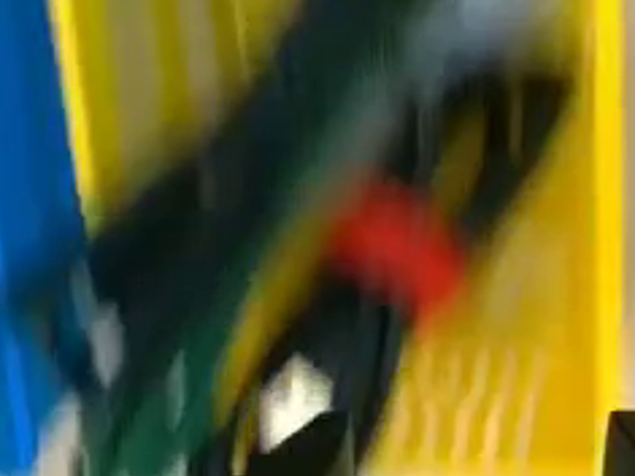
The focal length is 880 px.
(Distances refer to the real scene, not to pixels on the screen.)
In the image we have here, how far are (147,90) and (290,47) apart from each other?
0.045m

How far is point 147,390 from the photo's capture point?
6.94 inches

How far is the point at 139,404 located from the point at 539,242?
10.3cm

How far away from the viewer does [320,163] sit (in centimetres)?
17.4

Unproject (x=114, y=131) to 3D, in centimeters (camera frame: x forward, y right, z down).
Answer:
(19.5, -4.3, -2.2)

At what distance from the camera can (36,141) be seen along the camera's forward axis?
0.210m

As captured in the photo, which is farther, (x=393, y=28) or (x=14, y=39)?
(x=14, y=39)

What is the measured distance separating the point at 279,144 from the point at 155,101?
1.85 inches

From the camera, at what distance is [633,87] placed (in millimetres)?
202

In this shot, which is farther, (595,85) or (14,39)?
(14,39)

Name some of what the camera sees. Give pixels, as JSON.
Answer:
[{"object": "red band", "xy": [398, 247]}]

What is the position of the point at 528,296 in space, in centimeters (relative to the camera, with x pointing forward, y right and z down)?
(21.8, 5.4, 1.5)

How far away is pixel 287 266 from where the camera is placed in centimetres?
17.7

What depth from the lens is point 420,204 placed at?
6.88 inches

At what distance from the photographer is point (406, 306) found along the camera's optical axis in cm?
17.3

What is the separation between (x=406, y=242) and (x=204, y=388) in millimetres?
51

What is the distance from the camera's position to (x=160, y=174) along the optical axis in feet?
0.583
